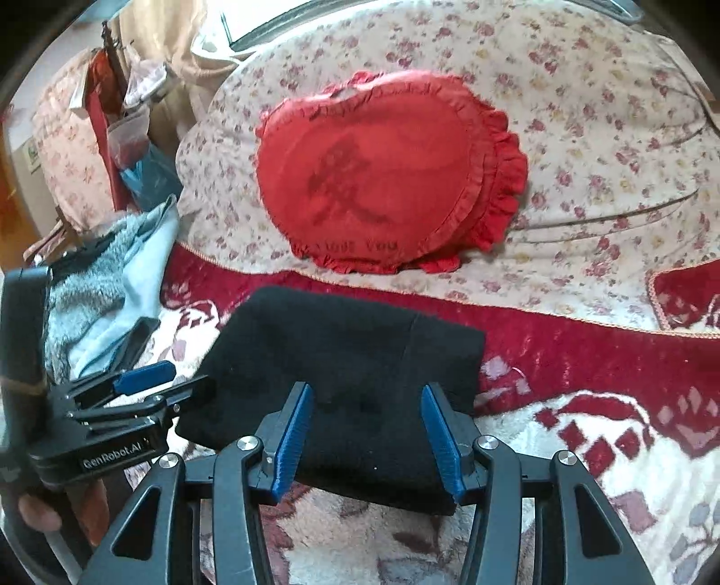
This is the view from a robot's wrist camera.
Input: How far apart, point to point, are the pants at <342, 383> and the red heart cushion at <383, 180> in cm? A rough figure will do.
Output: Around 26cm.
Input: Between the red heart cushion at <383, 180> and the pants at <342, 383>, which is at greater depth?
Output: The more distant is the red heart cushion.
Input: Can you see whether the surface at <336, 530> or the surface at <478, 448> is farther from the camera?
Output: I'd go with the surface at <336, 530>.
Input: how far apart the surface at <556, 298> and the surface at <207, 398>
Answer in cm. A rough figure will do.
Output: approx 39cm
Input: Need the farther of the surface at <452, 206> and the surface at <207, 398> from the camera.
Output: The surface at <452, 206> is more distant.
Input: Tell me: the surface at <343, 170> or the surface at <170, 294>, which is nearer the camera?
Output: The surface at <343, 170> is closest.
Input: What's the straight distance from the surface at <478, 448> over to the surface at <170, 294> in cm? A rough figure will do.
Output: Close to 59cm.
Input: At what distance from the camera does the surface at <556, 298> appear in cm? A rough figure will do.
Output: It's roughly 29cm from the lens.
